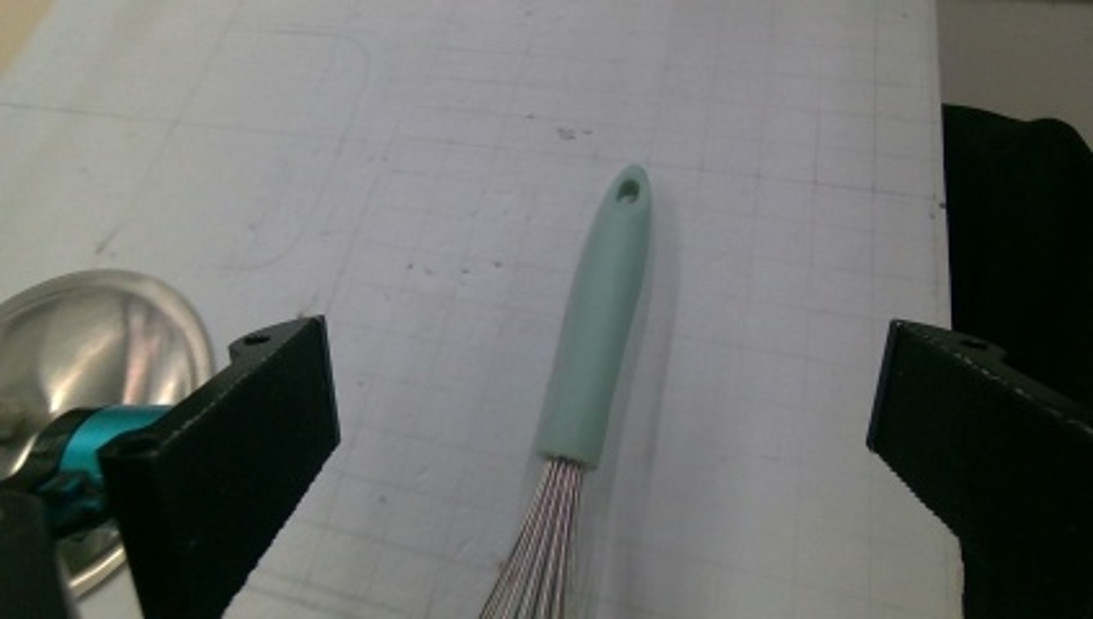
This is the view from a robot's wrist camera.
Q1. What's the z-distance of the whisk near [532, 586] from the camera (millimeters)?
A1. Approximately 190 mm.

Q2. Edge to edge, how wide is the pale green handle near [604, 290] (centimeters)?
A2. Around 2.5 cm, I'd say.

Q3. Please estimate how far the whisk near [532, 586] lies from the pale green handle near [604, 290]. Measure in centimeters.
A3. About 10.7 cm.

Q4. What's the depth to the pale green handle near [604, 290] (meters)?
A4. The depth is 0.208 m.

